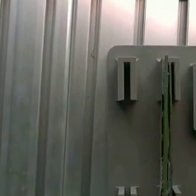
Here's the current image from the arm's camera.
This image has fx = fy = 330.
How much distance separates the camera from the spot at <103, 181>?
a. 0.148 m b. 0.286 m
b.
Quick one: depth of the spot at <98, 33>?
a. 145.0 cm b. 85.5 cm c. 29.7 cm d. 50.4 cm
c.
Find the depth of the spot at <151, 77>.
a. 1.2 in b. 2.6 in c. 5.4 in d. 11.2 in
d.
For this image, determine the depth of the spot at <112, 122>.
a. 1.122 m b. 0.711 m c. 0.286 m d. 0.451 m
c.
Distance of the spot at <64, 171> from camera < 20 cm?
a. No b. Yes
a.
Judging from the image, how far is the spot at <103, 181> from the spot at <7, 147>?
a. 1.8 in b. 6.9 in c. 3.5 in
c.
